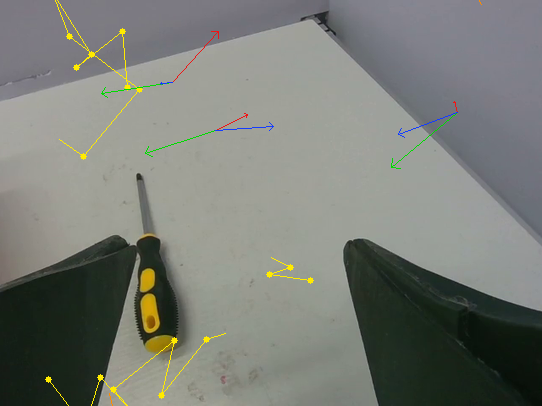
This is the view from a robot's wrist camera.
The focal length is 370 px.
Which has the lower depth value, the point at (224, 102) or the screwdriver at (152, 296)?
screwdriver at (152, 296)
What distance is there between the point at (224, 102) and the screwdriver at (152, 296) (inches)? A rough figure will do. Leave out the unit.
11
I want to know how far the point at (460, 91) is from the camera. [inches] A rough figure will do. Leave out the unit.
15
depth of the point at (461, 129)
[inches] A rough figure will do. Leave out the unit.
16
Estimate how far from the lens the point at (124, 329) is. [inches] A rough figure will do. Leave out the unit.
11
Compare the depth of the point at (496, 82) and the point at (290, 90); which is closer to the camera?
point at (496, 82)
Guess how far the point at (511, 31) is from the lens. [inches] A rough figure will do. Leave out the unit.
13
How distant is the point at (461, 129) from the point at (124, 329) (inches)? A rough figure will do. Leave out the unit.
15
